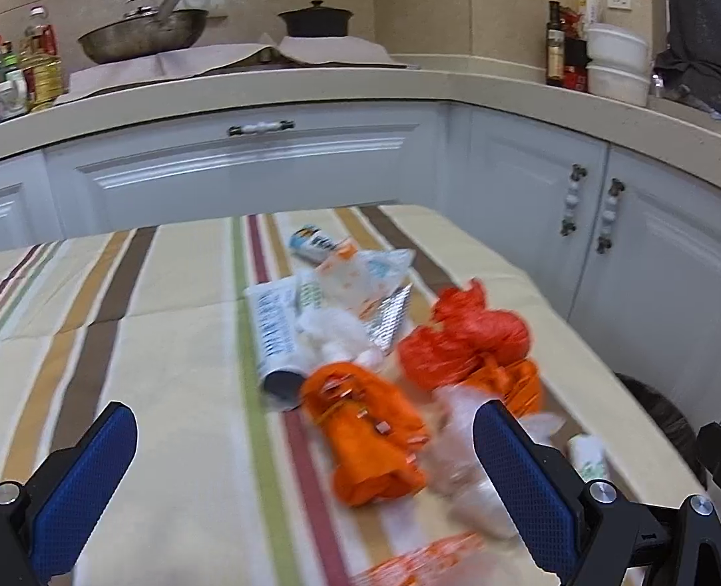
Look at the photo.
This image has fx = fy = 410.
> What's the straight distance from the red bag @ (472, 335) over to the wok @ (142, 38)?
Around 829mm.
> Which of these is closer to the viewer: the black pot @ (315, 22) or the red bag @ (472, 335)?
The red bag.
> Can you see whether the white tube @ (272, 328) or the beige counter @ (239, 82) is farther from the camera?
The beige counter.
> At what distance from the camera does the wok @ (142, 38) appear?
Around 626mm.
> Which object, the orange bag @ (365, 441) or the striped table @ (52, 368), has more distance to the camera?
The striped table.
